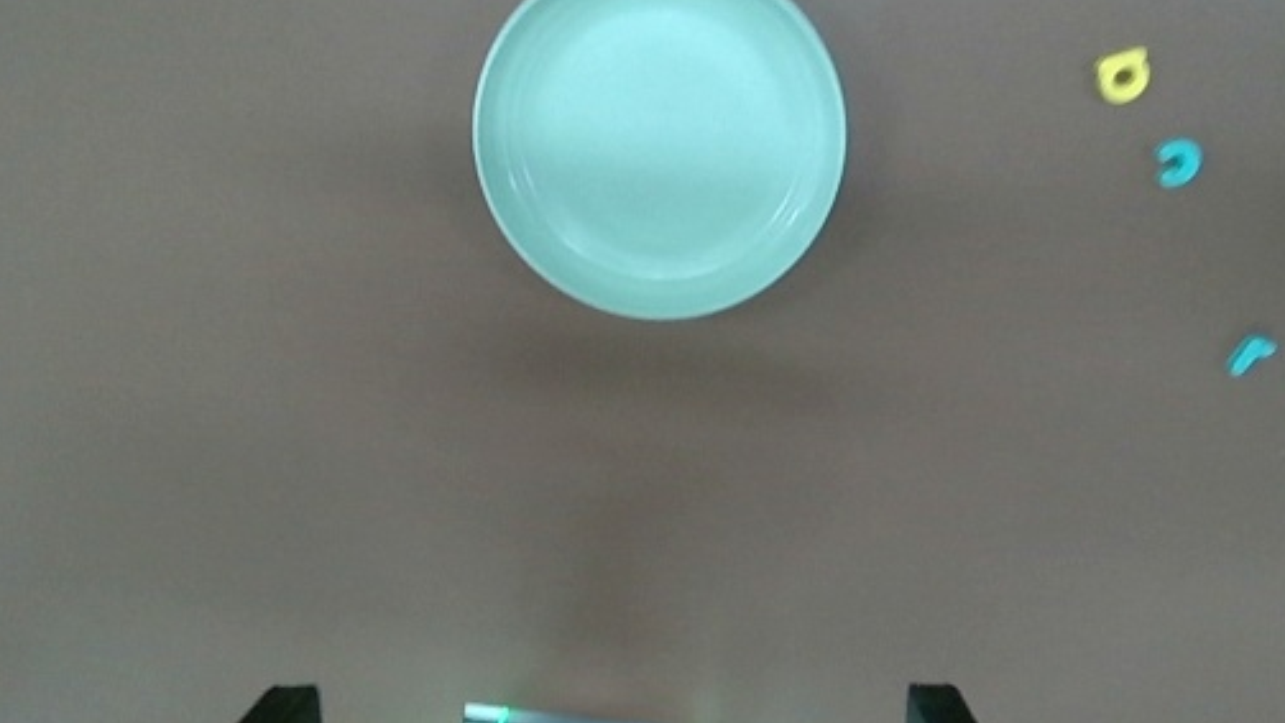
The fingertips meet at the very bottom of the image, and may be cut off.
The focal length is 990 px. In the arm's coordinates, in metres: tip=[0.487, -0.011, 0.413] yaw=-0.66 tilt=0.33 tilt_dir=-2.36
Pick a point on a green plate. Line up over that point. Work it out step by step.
Green plate: pixel (657, 108)
Going straight down, the gripper lands at: (688, 140)
Offset right in the picture ≈ -0.016 m
Offset up in the picture ≈ 0.018 m
Picture right, in the arm's axes = (cos(yaw), sin(yaw)) = (cos(-0.66), sin(-0.66)) = (0.790, -0.613)
Picture up, in the arm's axes = (-sin(yaw), cos(yaw)) = (0.613, 0.790)
Move = offset right × picture right + offset up × picture up = -0.016 × (0.790, -0.613) + 0.018 × (0.613, 0.790) = (-0.002, 0.024) m
New position = tip + move = (0.487, -0.011) + (-0.002, 0.024) = (0.485, 0.013) m
Length of the move = √((-0.002)² + 0.024²) = 0.024 m
Lined up already (within 0.02 m)? 0.024 ≥ 0.02, so no
